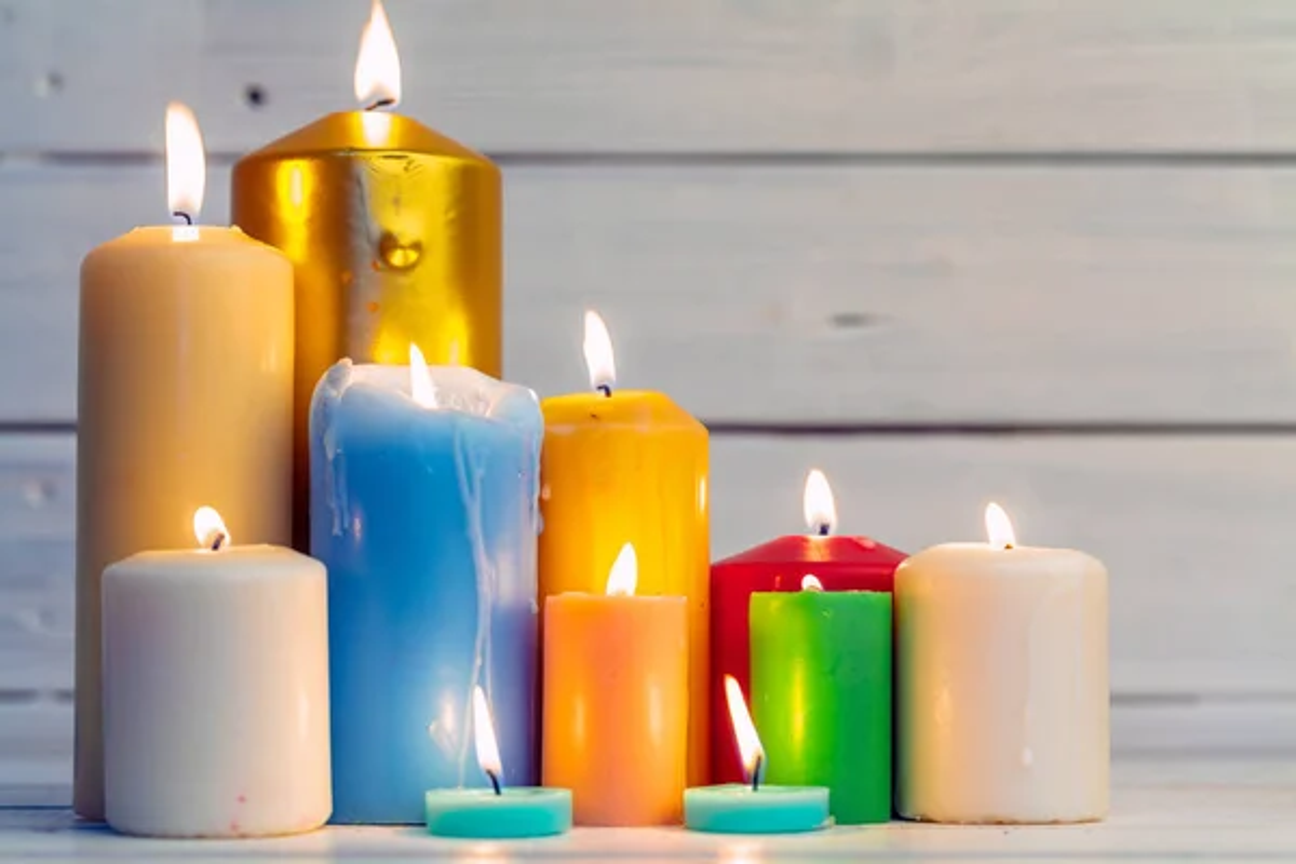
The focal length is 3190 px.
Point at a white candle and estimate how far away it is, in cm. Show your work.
Pixel: (217, 690)
Edge pixels: (208, 508), (217, 837)
Size in pixels = √((217 - 208)² + (837 - 508)²) = 329 px
Actual size ≈ 9.4 cm
Distance from the camera = focal length · actual size / size in pixels = 3190 · 9.4 / 329 = 91.1 cm
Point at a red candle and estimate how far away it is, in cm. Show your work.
Pixel: (780, 577)
Edge pixels: (711, 780), (834, 508)
Size in pixels = √((834 - 711)² + (780 - 508)²) = 299 px
Actual size ≈ 9.4 cm
Distance from the camera = focal length · actual size / size in pixels = 3190 · 9.4 / 299 = 100.3 cm
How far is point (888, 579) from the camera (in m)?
0.994
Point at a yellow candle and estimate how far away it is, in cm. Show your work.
Pixel: (178, 405)
Edge pixels: (100, 813), (191, 119)
Size in pixels = √((191 - 100)² + (813 - 119)²) = 700 px
Actual size ≈ 21.2 cm
Distance from the camera = focal length · actual size / size in pixels = 3190 · 21.2 / 700 = 96.6 cm
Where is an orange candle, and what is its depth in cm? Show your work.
Pixel: (627, 504)
Edge pixels: (588, 314), (705, 780)
Size in pixels = √((705 - 588)² + (780 - 314)²) = 480 px
Actual size ≈ 14.9 cm
Distance from the camera = focal length · actual size / size in pixels = 3190 · 14.9 / 480 = 99.0 cm
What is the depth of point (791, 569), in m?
0.994
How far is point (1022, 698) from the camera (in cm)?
94.2
